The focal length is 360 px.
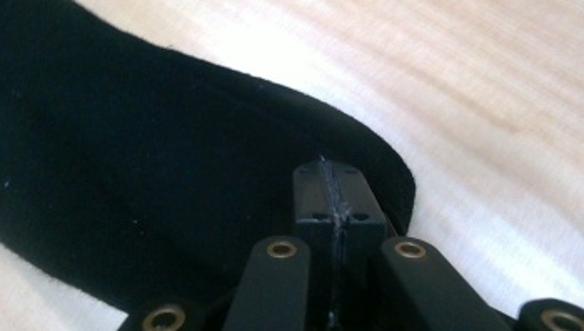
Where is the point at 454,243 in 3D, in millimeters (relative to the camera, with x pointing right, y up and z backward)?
(49, -24, -110)

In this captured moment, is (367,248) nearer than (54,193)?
Yes

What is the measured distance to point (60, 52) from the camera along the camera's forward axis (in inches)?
5.05

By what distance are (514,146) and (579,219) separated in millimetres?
29

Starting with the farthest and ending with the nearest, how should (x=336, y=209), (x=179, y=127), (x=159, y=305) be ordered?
(x=179, y=127) → (x=336, y=209) → (x=159, y=305)

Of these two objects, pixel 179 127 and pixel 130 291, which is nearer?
pixel 130 291

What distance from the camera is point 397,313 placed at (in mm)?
62

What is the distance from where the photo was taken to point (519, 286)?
0.342ft

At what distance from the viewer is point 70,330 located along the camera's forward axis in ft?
0.343

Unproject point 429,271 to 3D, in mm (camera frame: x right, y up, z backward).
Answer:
(25, -19, -65)

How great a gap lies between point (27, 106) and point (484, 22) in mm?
166

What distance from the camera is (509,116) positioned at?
0.125 meters

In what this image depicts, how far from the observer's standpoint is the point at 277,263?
0.068 m

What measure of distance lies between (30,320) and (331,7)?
0.493 ft

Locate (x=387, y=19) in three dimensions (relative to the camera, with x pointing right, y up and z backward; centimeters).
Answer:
(3.7, 5.7, -14.4)

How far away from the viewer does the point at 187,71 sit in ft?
0.389

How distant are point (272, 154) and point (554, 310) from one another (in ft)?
0.233

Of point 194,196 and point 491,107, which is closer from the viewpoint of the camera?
point 194,196

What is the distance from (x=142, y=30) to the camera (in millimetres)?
147

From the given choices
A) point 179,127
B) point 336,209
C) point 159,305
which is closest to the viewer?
point 159,305

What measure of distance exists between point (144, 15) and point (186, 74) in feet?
0.173

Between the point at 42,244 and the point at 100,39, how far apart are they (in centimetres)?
7.6

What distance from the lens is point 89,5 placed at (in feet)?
0.500
